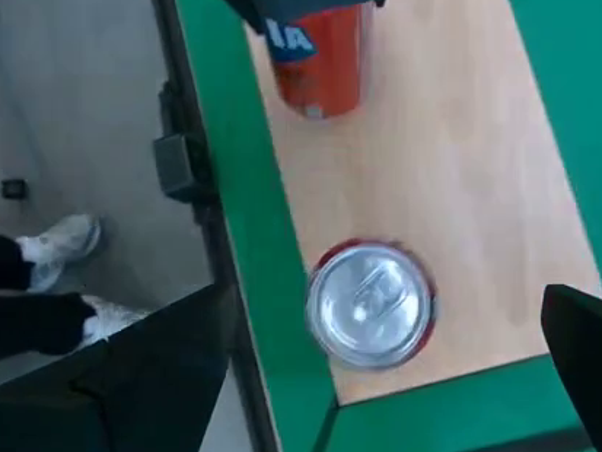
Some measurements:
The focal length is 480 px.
What's the image-vertical offset of the can @ [318, 44] from the gripper's line in the wrist camera in centimetres? A rough figure will do. Format: JSON Use signs: + is down.
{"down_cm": -6}

left or right to line up w/ the can @ [318, 44]? Format: JSON
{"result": "left"}

Quick one: fingertip distance to the silver lid @ [369, 302] in centimetres? A rough figure will do. Format: JSON
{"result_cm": 11}

What's the along-axis gap between the gripper tips and the can @ [318, 44] in centimetres? A rough figure will do. Format: JSON
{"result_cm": 17}

